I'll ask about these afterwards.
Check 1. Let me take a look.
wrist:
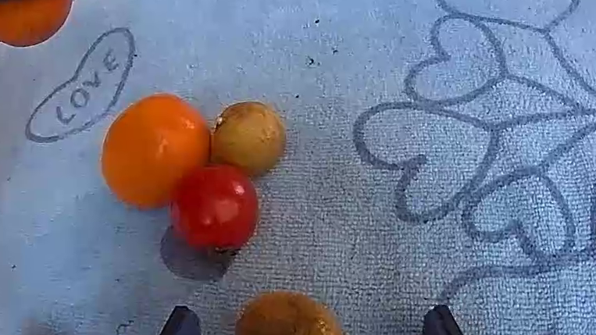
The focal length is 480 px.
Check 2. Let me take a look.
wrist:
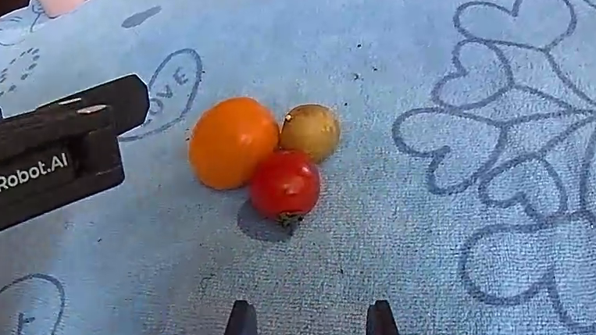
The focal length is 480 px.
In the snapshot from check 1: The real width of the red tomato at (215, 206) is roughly 28 mm.
